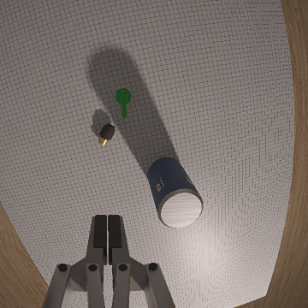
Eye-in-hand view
Measured from the camera, the key at [123, 99] is 376 millimetres away.
Comparing how far the can at [174, 193] and the plug at [106, 134] are from the camera, the farther is the plug.
The camera is separated from the point at [30, 146] by 380 millimetres.
The distance from the camera to the point at [195, 75] comes out to 383 millimetres.
The distance from the camera to the point at [168, 144] is 418 millimetres.
The distance between the lens and the point at [296, 192] is 1667 millimetres.
The depth of the point at [304, 36] is 1247 millimetres.
